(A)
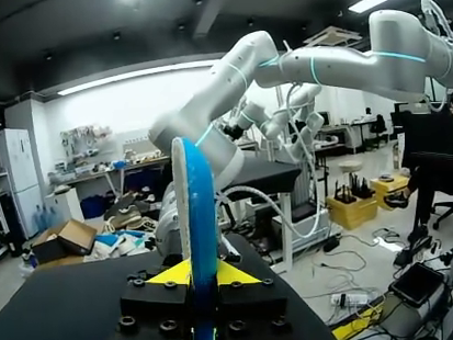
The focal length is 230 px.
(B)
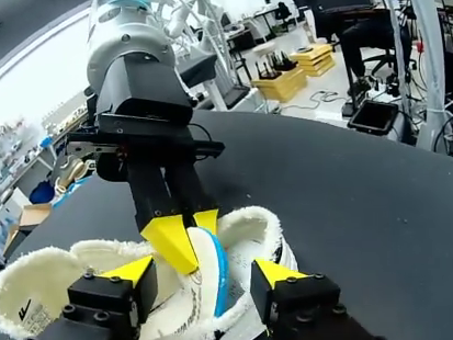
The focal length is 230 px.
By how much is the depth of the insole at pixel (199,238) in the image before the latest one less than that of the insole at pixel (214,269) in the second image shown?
0.03 metres.
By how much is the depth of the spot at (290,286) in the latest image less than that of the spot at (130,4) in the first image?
2.55 metres.
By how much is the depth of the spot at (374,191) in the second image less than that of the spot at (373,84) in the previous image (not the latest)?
0.18 metres.
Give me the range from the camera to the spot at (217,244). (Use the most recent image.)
0.13 metres.
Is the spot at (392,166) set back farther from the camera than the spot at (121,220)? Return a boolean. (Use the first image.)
True
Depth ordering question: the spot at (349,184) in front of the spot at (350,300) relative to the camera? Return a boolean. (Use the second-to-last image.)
False
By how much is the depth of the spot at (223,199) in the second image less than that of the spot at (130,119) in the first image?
4.10 metres.
